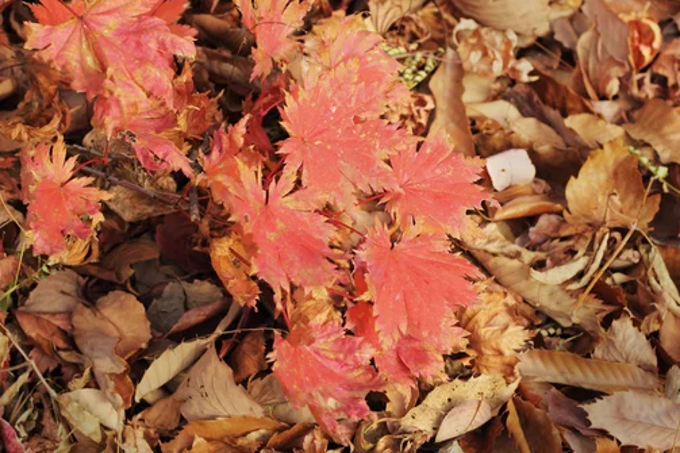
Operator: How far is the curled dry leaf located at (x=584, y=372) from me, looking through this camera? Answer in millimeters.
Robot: I'd say 653mm.
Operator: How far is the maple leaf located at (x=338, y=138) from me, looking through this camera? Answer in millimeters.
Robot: I'd say 554mm.
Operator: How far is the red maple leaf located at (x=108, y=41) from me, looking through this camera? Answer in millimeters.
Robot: I'd say 552mm.
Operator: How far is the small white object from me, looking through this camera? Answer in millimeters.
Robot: I'd say 708mm.
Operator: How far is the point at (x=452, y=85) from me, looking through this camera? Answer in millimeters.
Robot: I'd say 722mm.
